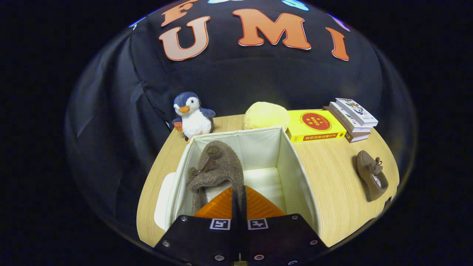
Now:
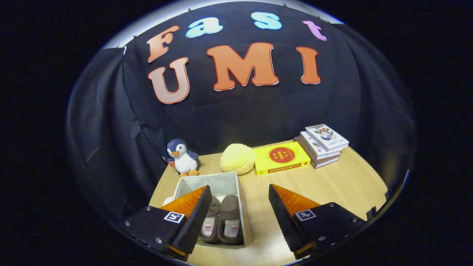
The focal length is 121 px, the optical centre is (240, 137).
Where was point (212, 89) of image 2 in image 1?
[236, 44]
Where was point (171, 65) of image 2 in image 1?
[189, 23]
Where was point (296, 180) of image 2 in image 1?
[335, 153]
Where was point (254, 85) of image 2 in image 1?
[285, 46]
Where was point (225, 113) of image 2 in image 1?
[249, 70]
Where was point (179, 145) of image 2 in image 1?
[190, 99]
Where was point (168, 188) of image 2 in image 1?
[170, 161]
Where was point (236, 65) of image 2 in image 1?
[266, 26]
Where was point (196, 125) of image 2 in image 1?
[211, 84]
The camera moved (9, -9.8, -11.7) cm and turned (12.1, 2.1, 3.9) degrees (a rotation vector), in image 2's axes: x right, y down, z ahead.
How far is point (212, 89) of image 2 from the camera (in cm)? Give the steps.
Match in image 1: (236, 44)
Lens distortion: too large to triangulate
Depth by eye ≈ 61.0 cm
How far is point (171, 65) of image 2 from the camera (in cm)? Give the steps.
Match in image 1: (189, 23)
Lens distortion: too large to triangulate
Depth by eye ≈ 51.7 cm
